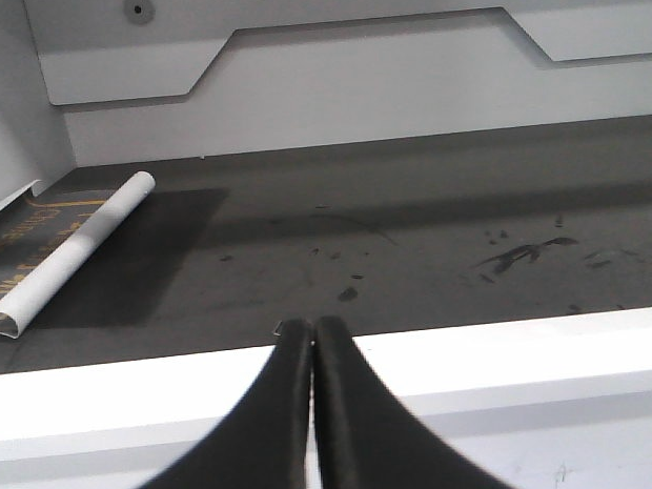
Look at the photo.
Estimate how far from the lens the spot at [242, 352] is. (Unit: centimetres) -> It's about 38.7cm away.
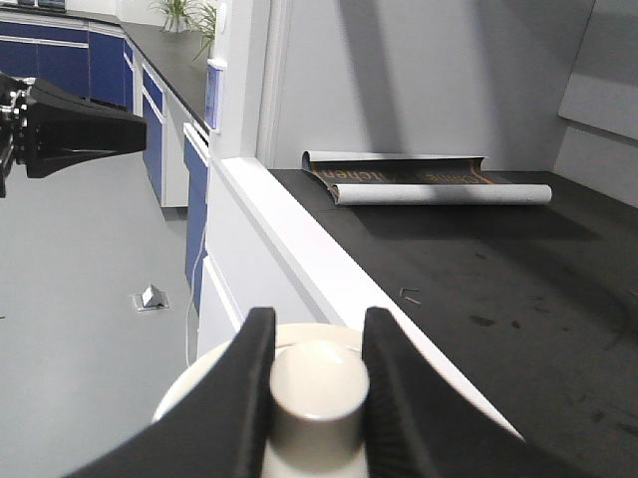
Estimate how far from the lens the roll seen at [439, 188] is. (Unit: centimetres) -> It's about 80.7cm away.
